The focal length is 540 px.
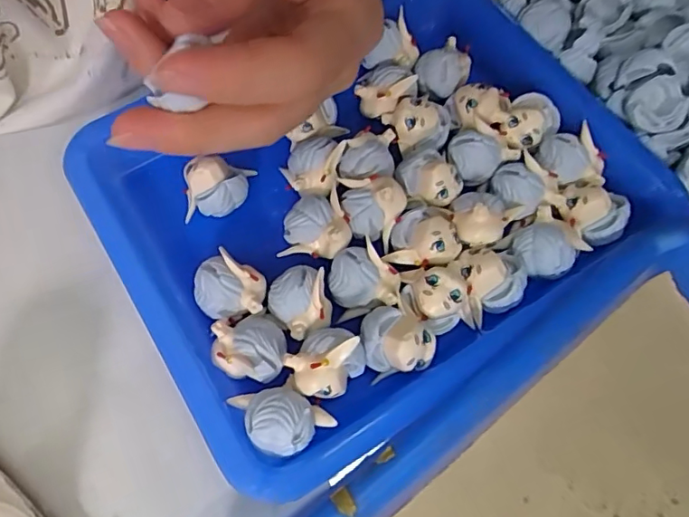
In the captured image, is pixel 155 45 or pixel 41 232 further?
pixel 41 232

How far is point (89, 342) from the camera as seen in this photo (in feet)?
0.701

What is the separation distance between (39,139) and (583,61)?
0.262 m

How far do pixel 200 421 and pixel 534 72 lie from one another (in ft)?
0.694

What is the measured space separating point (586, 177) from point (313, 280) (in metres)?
0.129

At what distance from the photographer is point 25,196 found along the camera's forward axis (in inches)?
9.38

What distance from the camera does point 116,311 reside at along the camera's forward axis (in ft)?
0.718

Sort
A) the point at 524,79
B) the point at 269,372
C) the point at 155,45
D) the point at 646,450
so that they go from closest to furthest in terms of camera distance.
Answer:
the point at 155,45 < the point at 269,372 < the point at 646,450 < the point at 524,79

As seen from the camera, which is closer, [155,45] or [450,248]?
[155,45]

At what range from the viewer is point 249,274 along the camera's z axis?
0.685 feet

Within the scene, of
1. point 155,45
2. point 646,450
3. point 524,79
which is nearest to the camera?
point 155,45

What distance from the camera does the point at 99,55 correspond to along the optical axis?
0.738 feet

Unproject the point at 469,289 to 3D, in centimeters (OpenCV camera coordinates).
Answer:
(4.8, 1.2, 21.6)

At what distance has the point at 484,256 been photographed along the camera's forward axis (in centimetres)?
22.0

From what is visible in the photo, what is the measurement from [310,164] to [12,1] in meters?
0.131

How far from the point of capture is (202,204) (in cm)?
22.3

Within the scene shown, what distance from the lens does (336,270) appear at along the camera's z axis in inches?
8.56

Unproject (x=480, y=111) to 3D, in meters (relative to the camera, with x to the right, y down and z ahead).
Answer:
(0.059, -0.064, 0.243)

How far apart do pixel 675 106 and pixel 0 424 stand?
1.006ft

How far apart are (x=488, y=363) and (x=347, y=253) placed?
67 mm

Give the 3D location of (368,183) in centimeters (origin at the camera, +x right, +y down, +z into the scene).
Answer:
(0.9, -3.1, 22.7)

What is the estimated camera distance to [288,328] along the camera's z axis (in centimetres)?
20.9
